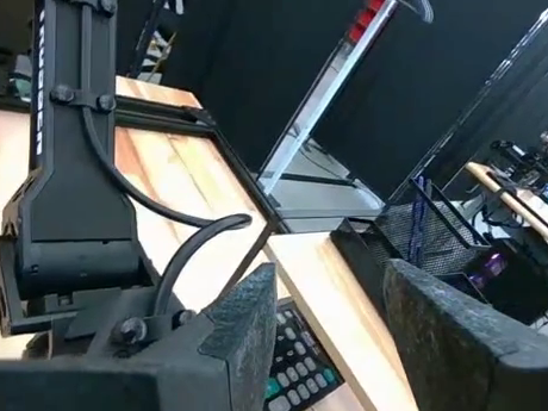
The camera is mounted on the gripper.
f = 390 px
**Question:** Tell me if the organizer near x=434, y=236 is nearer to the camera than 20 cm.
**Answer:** No

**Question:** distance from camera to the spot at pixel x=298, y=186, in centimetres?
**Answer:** 250.2

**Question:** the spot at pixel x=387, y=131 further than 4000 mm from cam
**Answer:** No

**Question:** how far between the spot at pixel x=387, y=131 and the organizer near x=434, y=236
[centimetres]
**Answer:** 257.9

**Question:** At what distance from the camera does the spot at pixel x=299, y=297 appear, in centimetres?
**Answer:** 35.5

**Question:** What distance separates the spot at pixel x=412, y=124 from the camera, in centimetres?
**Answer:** 273.1

